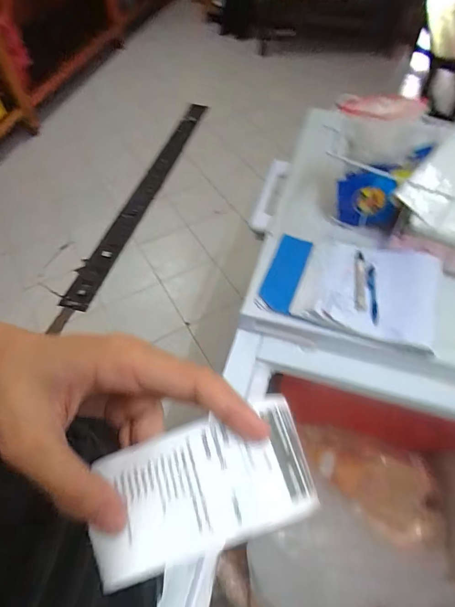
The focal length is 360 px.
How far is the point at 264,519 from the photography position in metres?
0.171

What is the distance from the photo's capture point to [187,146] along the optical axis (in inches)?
90.25

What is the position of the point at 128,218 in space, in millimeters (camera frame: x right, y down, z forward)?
(-567, -483, 2061)

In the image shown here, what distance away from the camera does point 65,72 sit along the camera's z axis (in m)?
2.160

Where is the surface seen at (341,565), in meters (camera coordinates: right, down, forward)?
(0.208, 0.481, 0.663)

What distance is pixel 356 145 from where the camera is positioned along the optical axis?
73.9 cm

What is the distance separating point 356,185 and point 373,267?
17.7 cm

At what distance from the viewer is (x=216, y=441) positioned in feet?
0.624

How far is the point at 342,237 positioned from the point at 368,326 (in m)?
0.227

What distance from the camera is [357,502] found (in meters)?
0.916

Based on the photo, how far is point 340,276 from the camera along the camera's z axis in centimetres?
73.1

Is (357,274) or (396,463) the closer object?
(357,274)

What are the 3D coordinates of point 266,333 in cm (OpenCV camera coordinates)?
(7.6, 5.9, 71.4)

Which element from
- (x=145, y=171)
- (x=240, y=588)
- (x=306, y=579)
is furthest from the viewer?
(x=145, y=171)

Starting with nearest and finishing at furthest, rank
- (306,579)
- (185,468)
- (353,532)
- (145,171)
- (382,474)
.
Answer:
(185,468)
(306,579)
(353,532)
(382,474)
(145,171)

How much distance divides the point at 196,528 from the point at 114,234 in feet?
6.613

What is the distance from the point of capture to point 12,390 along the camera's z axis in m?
0.181

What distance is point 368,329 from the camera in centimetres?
65.2

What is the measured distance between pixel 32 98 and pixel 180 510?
2869mm

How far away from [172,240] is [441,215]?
151.6 cm

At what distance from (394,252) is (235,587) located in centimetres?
85.6

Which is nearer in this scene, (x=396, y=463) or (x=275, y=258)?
(x=275, y=258)

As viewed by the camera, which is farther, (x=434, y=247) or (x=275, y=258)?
(x=275, y=258)
